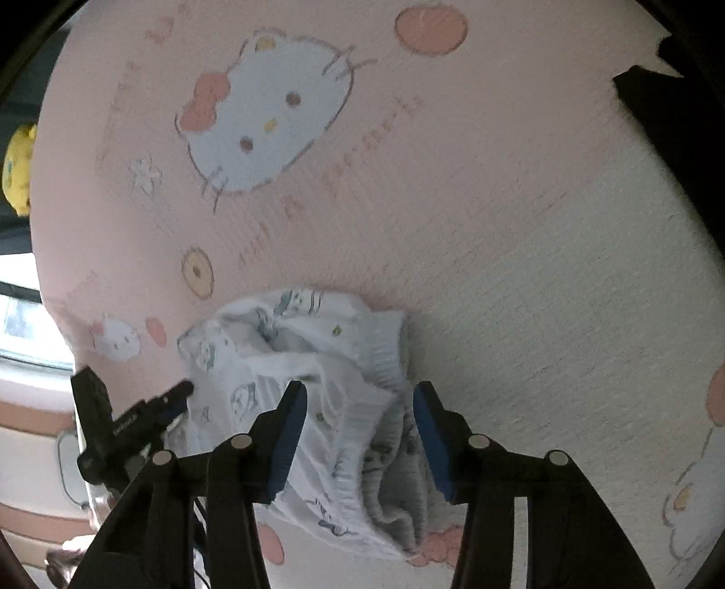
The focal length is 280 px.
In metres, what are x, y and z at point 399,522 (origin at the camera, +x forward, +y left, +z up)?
(0.128, -0.022, -0.124)

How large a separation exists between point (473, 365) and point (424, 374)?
0.099 ft

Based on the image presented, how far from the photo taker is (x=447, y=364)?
0.150 m

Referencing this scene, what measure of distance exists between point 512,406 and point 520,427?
0.013m

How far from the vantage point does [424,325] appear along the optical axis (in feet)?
0.529

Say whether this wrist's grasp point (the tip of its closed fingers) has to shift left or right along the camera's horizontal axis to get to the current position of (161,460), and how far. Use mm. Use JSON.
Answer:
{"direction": "left", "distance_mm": 62}

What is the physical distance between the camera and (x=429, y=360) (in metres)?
0.156

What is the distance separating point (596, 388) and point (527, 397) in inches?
1.49

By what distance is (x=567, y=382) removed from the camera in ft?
0.346

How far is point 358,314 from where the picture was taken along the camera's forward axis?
0.544 ft

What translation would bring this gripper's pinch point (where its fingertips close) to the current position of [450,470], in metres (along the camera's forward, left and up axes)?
(-0.063, -0.024, -0.008)

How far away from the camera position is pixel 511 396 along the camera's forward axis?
0.123m

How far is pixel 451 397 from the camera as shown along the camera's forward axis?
0.476 ft

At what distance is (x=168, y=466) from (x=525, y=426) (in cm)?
15.2

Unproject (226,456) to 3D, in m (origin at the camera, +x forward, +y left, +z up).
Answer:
(0.066, 0.039, -0.042)

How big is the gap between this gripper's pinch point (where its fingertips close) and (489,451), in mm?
73

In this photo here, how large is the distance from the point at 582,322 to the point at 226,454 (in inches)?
6.13

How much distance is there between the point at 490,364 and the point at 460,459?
0.254 ft

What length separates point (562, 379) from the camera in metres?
0.108

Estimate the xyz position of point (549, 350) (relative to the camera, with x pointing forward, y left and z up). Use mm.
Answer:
(115, -93, -20)

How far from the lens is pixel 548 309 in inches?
4.62
